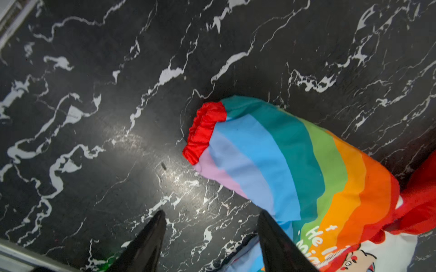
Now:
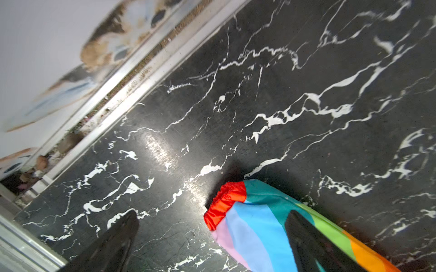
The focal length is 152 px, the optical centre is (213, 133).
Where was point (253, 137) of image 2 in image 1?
[215, 25]
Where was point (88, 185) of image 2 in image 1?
[7, 119]
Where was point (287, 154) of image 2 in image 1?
[254, 45]
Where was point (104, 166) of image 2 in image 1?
[25, 85]
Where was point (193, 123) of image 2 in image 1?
[140, 8]
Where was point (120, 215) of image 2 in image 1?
[65, 158]
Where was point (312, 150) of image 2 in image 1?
[278, 38]
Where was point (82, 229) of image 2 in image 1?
[13, 188]
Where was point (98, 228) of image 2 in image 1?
[37, 182]
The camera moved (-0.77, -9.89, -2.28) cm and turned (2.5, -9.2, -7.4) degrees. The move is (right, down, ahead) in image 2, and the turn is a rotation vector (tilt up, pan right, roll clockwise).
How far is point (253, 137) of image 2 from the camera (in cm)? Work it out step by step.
In image 1: (215, 25)
Lens distortion: small, but non-square pixels can throw off triangulation
Depth by eye ≈ 18.0 cm
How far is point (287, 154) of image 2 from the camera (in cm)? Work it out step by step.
In image 1: (254, 45)
Lens distortion: small, but non-square pixels can throw off triangulation
Depth by eye ≈ 18.4 cm
